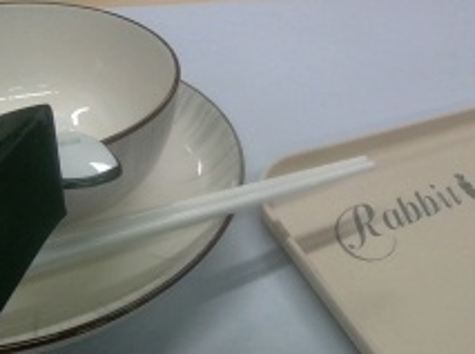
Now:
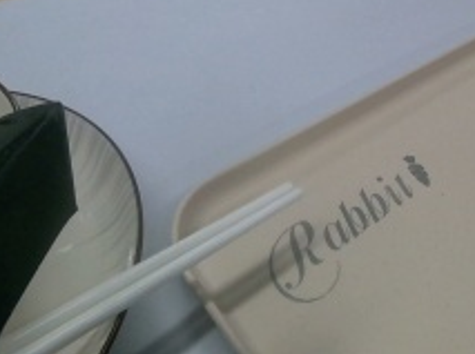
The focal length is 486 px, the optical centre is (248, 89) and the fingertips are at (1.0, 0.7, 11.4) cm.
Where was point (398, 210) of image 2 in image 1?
[447, 211]
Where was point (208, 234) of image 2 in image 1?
[297, 178]
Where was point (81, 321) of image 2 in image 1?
[189, 214]
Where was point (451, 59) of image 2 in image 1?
out of view
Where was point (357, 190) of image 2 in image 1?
[413, 191]
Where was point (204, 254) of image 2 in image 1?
[292, 192]
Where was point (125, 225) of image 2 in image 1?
[230, 164]
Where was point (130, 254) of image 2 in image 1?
[233, 182]
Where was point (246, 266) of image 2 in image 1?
[316, 226]
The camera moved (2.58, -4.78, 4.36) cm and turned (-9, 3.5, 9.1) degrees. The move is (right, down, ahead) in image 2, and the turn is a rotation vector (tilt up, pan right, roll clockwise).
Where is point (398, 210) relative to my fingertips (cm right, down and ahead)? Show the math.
Match in image 1: (447, 211)
Lens distortion: small
Without the rotation = (447, 211) rotated by (9, -3.5, -9.1) degrees = (419, 102)
Parallax in y = 102 - 210 = -108 px
Pixels from centre = 102 - 89 = 13 px
Depth = (focal length × move down - pixels from centre × move ahead) / parallax = (486 × (-4.78) - 13 × 4.36) / (-108) = (-2323.08 - 56.68) / (-108) = -2379.76 / (-108) = 22.0 cm
Right of the camera = (x - centre x) × depth / focal length = (398 - 248) × 22.0 / 486 = 6.8 cm
Down from the camera = (y - centre y) × depth / focal length = (210 - 89) × 22.0 / 486 = 5.5 cm
From the fingertips = (right, down, depth) - fingertips = (6.8, 5.5, 22.0) - (1.0, 0.7, 11.4) = (5.8, 4.8, 10.6) cm
Is that point where the fingertips would close? no
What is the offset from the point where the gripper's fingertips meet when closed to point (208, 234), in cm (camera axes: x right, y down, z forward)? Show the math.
Match in image 1: (297, 178)
Lens distortion: small
Without the rotation = (297, 178) rotated by (9, -3.5, -9.1) degrees = (274, 94)
Parallax in y = 94 - 234 = -140 px
Pixels from centre = 94 - 89 = 5 px
Depth = (focal length × move down - pixels from centre × move ahead) / parallax = (486 × (-4.78) - 5 × 4.36) / (-140) = (-2323.08 - 21.8) / (-140) = -2344.88 / (-140) = 16.7 cm
Right of the camera = (x - centre x) × depth / focal length = (208 - 248) × 16.7 / 486 = -1.4 cm
Down from the camera = (y - centre y) × depth / focal length = (234 - 89) × 16.7 / 486 = 5.0 cm
From the fingertips = (right, down, depth) - fingertips = (-1.4, 5.0, 16.7) - (1.0, 0.7, 11.4) = (-2.4, 4.3, 5.3) cm
Is that point where the fingertips would close? no
